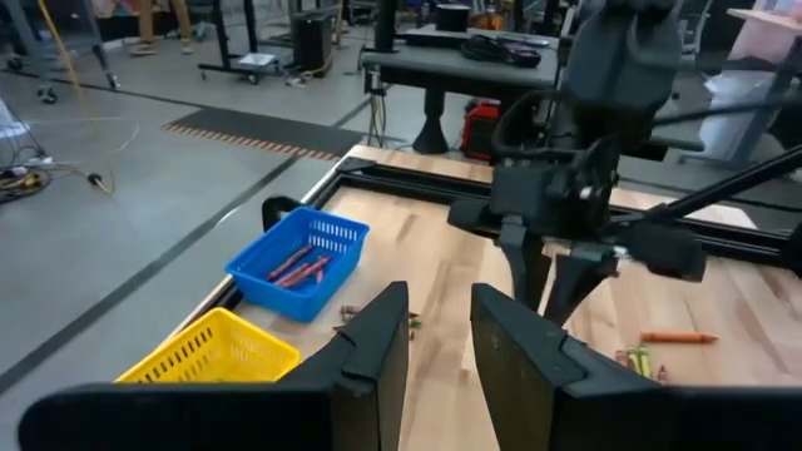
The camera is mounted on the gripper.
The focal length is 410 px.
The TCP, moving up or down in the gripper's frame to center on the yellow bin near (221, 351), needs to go 20 centimetres down.
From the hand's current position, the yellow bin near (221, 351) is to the left.
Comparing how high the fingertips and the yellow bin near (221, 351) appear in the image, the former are higher.
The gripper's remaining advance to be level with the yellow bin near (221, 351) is 25 centimetres.
